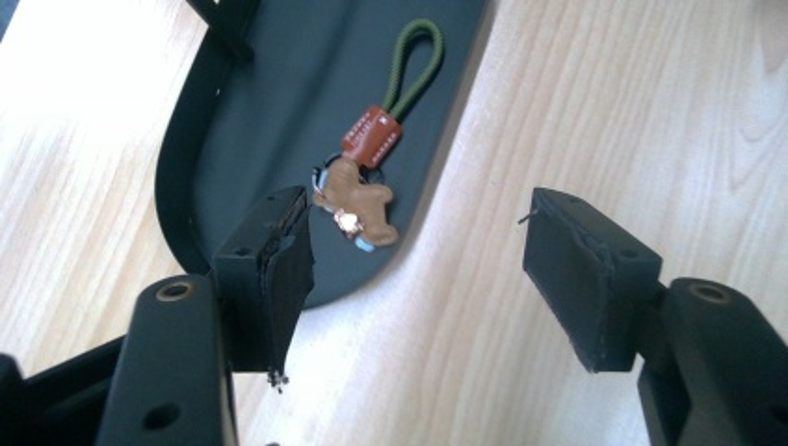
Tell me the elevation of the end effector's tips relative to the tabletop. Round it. 14 cm.
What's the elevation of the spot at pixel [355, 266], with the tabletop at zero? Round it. 0 cm.
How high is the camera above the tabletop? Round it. 24 cm.
